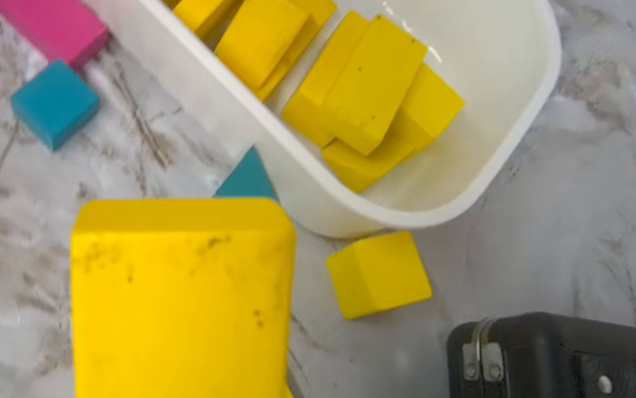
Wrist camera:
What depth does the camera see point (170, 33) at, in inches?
8.4 inches.
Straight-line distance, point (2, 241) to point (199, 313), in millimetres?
Around 189 millimetres.
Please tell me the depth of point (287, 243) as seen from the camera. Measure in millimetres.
It's roughly 76 millimetres from the lens.
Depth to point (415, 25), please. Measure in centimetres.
Estimated at 33.9 centimetres.
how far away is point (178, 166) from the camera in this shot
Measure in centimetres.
Depth: 26.4 centimetres.
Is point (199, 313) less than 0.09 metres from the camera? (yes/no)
yes
